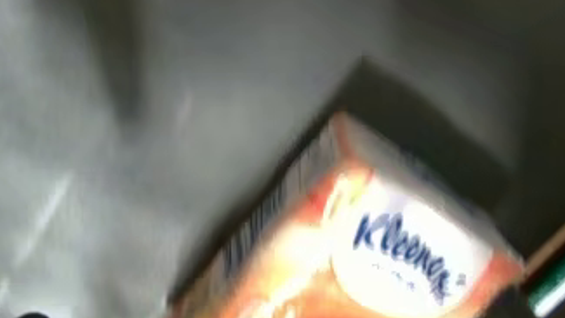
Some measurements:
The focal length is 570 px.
Question: The point at column 110, row 87: less than 23 cm from camera?
Answer: Yes.

Question: How far off is the point at column 407, row 273 from whoever took this picture? Answer in centimetres.
Answer: 12.5

Question: What is the true 3D distance from the point at column 132, row 240 to the point at column 185, row 216? Answer in centimetres.
Answer: 1.5

Question: please estimate depth for the point at column 475, row 145
Answer in centimetres.
Answer: 14.0

